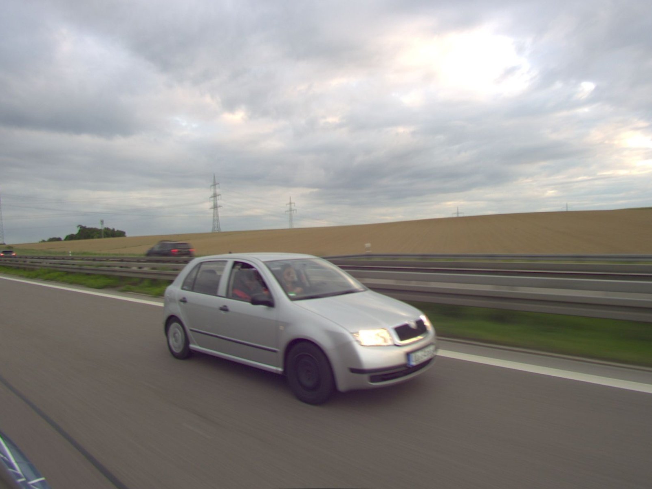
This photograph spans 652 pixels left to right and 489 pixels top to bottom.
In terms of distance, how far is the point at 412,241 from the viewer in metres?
74.4

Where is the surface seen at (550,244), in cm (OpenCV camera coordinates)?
(3037, -6, 5498)

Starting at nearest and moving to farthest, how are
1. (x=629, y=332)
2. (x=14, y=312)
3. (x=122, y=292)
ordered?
(x=629, y=332) < (x=14, y=312) < (x=122, y=292)

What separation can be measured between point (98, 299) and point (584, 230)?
76.6 m

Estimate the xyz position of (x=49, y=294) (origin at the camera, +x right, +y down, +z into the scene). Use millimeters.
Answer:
(-9842, 1710, 14485)

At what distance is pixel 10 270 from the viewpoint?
1203 inches

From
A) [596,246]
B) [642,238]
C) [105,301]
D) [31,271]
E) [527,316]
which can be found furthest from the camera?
[642,238]

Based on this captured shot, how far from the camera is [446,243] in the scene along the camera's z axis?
65.7 m

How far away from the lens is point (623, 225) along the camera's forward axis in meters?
73.6

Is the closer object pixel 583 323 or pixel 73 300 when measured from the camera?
pixel 583 323

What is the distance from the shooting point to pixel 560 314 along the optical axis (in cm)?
667

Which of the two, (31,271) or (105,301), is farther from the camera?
(31,271)

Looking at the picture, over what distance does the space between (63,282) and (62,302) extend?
8.56 meters

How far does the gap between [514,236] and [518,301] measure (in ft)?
227

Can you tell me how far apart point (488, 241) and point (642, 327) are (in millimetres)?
61222

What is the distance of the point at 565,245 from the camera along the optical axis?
5181 centimetres

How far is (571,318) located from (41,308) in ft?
39.4

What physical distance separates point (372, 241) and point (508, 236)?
24439 mm

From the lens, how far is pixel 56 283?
63.5 ft

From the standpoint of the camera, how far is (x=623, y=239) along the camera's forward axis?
53.9 meters

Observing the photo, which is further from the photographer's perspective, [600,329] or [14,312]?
[14,312]

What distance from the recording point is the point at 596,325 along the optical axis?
6254mm

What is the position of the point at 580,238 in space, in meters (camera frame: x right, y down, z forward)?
(36.68, -0.89, 58.65)
